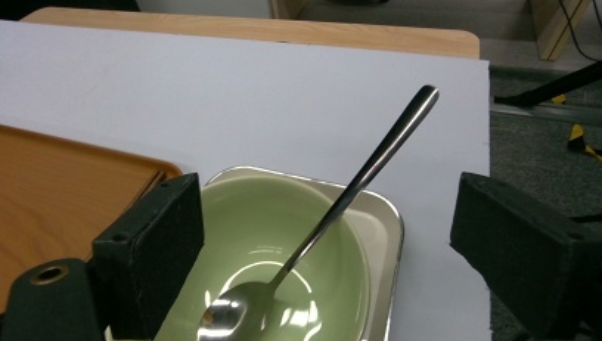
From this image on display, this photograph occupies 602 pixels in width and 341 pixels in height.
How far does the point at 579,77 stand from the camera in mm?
961

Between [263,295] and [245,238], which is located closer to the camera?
[263,295]

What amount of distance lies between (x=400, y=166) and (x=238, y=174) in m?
0.130

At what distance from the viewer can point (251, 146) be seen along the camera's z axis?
0.957 feet

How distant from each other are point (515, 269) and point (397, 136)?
7.7cm

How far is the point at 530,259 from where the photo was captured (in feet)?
0.227

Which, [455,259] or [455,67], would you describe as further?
[455,67]

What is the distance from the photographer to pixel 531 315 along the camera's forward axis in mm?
70

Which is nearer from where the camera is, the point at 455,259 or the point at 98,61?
the point at 455,259

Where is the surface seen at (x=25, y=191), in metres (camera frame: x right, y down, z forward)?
(-0.248, 0.019, 0.286)

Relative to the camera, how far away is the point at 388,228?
0.221 meters

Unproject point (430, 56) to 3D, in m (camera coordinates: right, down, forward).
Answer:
(0.140, -0.123, 0.345)

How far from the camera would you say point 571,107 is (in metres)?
1.072

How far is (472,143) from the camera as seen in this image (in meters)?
0.265

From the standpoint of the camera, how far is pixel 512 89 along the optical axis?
3.797ft

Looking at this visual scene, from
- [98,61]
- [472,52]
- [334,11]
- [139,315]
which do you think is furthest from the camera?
[334,11]

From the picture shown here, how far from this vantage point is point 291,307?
7.50 inches

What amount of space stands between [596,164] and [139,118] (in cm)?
119.9

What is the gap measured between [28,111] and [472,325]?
48.5cm

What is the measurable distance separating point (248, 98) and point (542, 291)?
12.14 inches

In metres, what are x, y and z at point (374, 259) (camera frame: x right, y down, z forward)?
(0.048, 0.059, 0.212)

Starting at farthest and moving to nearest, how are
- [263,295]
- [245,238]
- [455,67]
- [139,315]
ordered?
1. [455,67]
2. [245,238]
3. [263,295]
4. [139,315]

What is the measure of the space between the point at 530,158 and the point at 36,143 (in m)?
1.171
